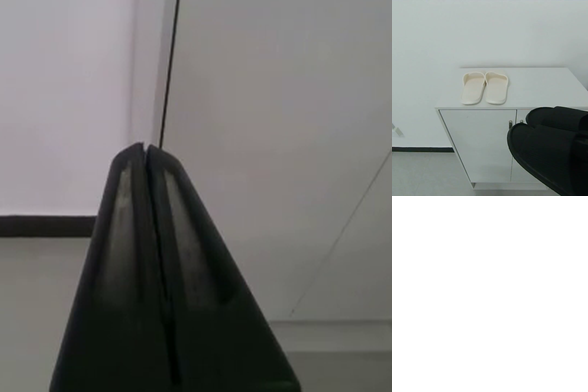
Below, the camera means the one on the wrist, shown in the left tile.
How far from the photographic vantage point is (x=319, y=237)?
0.576 meters

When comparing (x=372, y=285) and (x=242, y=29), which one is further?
(x=372, y=285)

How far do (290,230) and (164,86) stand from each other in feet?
0.840

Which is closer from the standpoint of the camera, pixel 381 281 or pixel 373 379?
pixel 381 281

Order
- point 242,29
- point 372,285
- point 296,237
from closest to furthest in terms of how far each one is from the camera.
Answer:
point 242,29, point 296,237, point 372,285

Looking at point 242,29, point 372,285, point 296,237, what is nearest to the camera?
point 242,29

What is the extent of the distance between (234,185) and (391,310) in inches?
15.72

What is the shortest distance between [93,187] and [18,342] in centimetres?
29.0

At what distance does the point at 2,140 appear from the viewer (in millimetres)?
699

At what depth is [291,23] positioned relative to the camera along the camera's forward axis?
1.161 ft

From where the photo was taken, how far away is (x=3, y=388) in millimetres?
704

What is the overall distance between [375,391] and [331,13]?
68.2 centimetres

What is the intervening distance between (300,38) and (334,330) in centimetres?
62.8

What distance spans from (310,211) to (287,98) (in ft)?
0.543

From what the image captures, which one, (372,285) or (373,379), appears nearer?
(372,285)

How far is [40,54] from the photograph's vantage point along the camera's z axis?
60.5 cm

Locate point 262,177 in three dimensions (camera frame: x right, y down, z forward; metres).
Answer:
(0.061, -0.019, 0.477)

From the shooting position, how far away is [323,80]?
1.311 ft

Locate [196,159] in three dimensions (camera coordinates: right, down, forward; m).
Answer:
(-0.002, -0.034, 0.441)

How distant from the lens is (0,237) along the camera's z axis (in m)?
0.859

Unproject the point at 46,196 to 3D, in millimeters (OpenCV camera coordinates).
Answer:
(-265, 0, 806)

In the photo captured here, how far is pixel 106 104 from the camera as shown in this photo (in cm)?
68.4

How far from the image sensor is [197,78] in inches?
14.70
